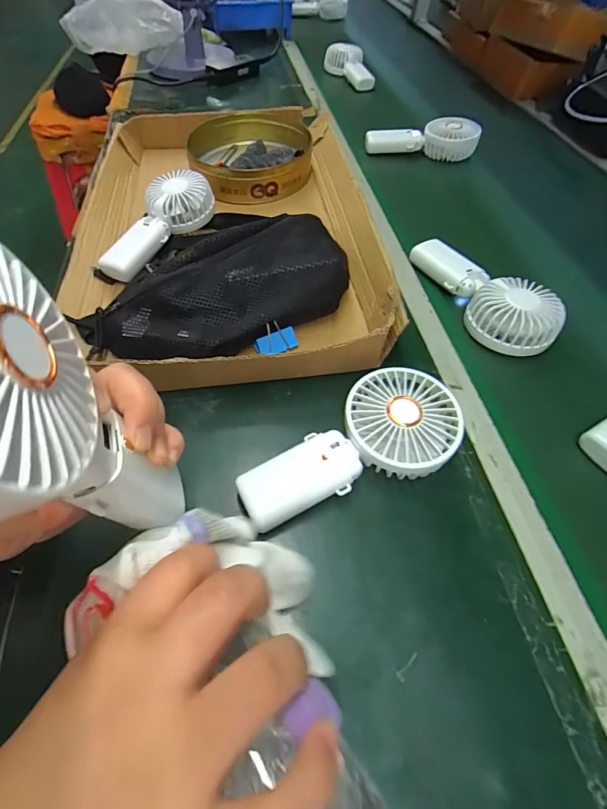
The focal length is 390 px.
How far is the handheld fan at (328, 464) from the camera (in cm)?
31.0
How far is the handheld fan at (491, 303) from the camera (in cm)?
44.6
